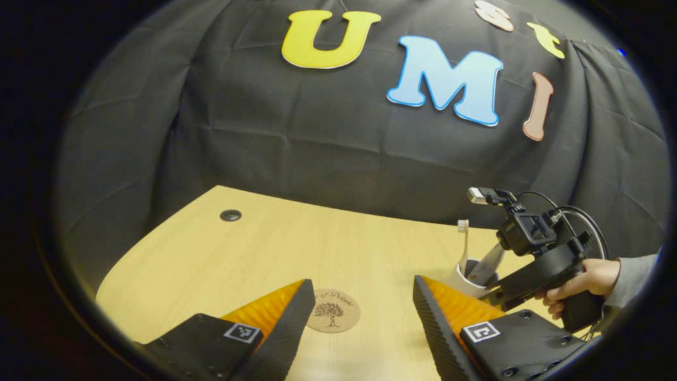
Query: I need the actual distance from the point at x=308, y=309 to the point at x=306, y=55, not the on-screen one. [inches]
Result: 32.1 in
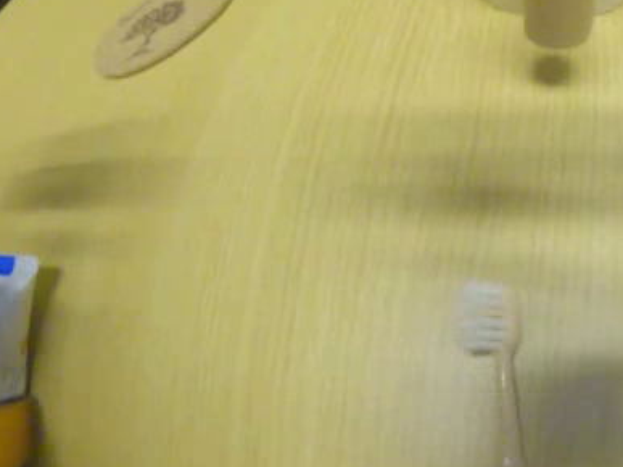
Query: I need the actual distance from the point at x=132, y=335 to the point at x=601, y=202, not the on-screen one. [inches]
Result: 6.8 in
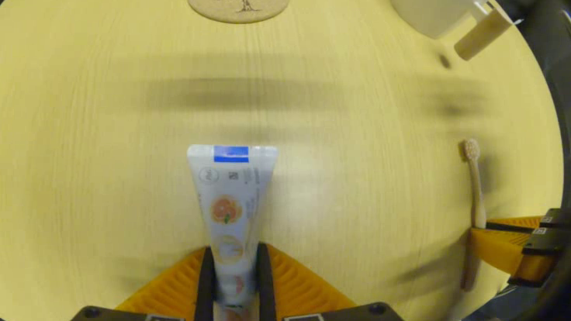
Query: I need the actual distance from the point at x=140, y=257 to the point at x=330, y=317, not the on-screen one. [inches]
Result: 4.8 in
